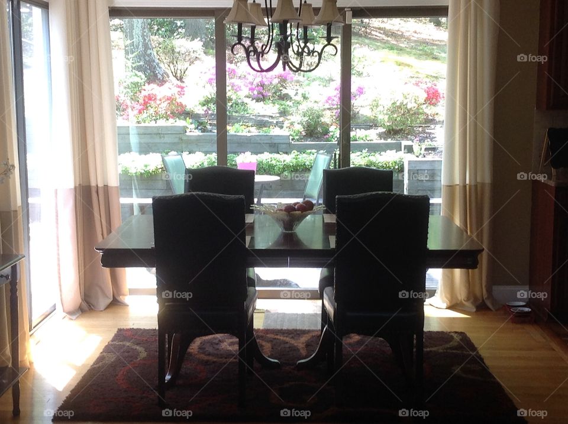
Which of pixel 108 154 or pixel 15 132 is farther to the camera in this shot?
pixel 108 154

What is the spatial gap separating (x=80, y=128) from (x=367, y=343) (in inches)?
99.9

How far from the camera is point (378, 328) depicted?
3297 mm

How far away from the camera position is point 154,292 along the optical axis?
208 inches

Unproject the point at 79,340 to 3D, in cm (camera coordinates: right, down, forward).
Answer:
(-133, 84, 437)

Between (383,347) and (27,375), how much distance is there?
2.13 metres

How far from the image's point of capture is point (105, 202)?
16.3 ft

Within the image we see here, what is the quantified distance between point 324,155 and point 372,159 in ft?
1.22

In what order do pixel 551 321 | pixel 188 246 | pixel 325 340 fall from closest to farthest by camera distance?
pixel 188 246 → pixel 325 340 → pixel 551 321

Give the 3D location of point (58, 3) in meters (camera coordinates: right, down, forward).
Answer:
(-1.55, -1.43, 4.60)

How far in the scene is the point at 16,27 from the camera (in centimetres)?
421

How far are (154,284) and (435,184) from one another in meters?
2.33

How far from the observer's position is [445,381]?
12.1 feet

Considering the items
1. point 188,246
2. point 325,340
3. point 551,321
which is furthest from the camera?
point 551,321

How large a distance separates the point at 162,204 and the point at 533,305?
3022 millimetres

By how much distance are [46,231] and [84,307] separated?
2.17 feet

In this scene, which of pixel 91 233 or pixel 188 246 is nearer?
pixel 188 246

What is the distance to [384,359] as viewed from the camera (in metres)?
3.99

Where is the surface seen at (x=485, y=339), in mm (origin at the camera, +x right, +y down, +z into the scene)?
(1325, 841, 4402)

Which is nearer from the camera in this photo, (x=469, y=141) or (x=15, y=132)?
(x=15, y=132)

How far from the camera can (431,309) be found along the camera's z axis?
5.03 m

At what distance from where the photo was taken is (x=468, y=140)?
484 cm

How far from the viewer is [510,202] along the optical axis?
5.04 meters
